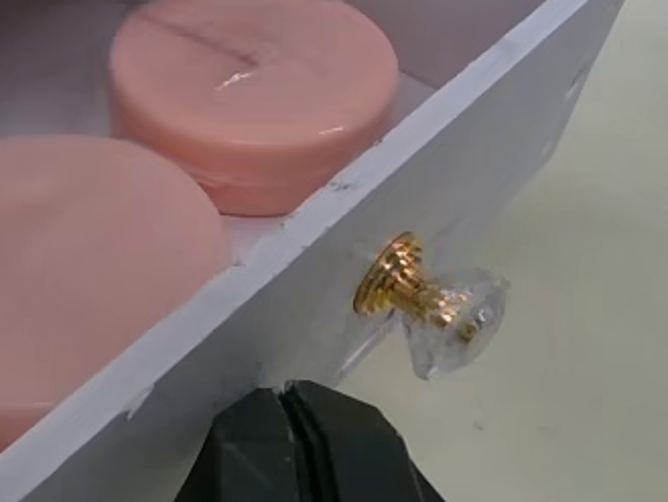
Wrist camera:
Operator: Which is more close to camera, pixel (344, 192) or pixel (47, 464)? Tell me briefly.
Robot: Of pixel (344, 192) and pixel (47, 464), the camera is closer to pixel (47, 464).
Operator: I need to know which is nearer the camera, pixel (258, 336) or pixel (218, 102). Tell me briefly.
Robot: In the depth comparison of pixel (258, 336) and pixel (218, 102), the closer one is pixel (258, 336).
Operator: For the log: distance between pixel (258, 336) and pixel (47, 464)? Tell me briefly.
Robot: Taking depth into account, pixel (258, 336) and pixel (47, 464) are 28 mm apart.
